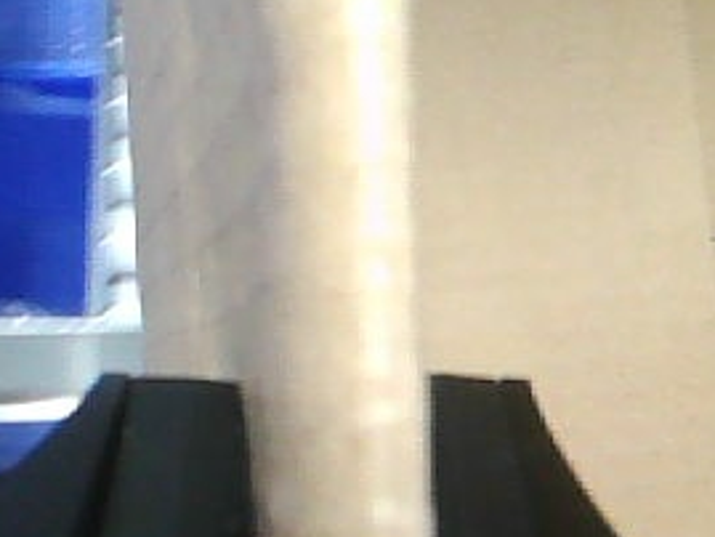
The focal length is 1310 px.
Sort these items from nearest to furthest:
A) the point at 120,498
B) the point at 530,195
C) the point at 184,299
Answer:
1. the point at 120,498
2. the point at 184,299
3. the point at 530,195

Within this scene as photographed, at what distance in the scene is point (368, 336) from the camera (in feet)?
0.301

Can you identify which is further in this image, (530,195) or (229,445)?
(530,195)

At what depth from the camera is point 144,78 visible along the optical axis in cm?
15.1

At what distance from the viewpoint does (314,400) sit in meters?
0.094

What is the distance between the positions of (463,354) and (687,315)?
62mm

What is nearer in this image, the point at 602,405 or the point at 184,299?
the point at 184,299

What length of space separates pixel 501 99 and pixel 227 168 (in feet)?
0.748

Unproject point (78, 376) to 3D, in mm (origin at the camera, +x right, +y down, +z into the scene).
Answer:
(-117, 45, 546)

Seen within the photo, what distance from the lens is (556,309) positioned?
0.328 m

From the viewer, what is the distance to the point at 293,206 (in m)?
0.092

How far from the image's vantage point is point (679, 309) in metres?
0.340

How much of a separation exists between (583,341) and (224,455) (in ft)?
0.780

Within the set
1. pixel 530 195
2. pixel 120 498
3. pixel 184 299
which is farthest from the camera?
pixel 530 195

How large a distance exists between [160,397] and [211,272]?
0.013 m

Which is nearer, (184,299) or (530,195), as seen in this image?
(184,299)

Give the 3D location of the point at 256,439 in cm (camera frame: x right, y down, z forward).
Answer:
(-0.8, 1.3, 10.1)

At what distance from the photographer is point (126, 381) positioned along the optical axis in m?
0.114

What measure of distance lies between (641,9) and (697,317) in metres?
0.081

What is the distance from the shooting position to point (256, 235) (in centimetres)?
9.9

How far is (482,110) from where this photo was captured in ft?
1.069

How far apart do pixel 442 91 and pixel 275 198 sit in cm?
23.5

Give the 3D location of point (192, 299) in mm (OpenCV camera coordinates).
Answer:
(-16, 3, 126)
